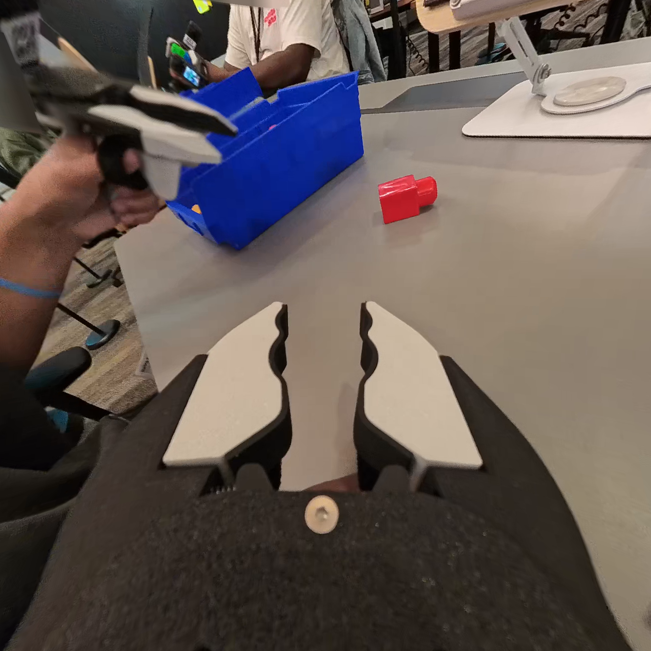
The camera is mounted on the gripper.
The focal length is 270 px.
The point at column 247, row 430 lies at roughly 68 mm from the camera.
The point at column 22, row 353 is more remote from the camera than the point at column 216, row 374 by 212 mm.
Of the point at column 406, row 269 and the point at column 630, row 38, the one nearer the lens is the point at column 406, row 269.
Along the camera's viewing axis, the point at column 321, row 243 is 329 mm out.
